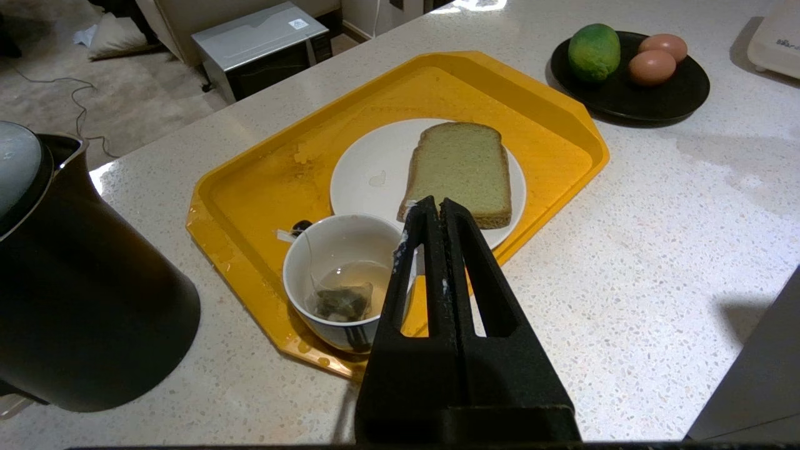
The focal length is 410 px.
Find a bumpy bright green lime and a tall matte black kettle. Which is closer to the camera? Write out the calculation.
Bumpy bright green lime: pixel (593, 44), depth ~ 50.2 cm
Tall matte black kettle: pixel (81, 299), depth ~ 24.9 cm
Depths: 24.9 < 50.2
Answer: tall matte black kettle
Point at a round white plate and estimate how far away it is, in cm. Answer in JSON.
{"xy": [368, 162], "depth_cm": 44.8}
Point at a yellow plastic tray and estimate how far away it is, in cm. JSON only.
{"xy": [262, 180], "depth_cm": 45.2}
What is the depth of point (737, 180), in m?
0.451
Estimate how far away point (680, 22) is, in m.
0.653
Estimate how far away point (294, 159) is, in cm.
47.0
